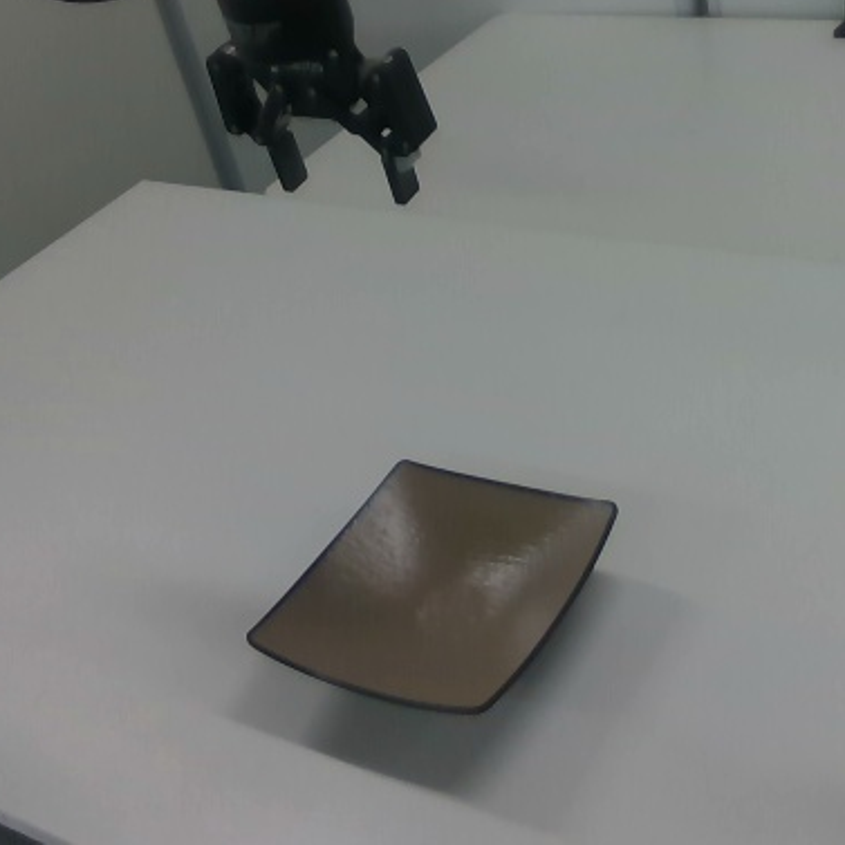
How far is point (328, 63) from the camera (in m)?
0.834
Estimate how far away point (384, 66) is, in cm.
82.1
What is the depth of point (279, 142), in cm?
91.0
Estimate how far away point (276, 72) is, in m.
0.857
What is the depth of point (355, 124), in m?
0.849
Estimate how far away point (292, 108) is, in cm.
87.2
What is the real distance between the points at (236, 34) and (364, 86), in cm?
8.4
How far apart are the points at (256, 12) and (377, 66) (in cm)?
7.6
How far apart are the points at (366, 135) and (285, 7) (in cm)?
9.9
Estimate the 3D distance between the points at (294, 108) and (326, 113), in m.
0.024
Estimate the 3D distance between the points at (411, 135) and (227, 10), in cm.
13.1
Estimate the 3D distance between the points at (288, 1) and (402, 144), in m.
0.112
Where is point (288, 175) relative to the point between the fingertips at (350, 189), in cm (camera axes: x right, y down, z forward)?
-4.4, -1.0, 0.6
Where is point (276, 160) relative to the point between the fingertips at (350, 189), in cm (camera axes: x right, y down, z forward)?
-4.9, -1.9, -0.4
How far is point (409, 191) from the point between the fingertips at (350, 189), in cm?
5.5
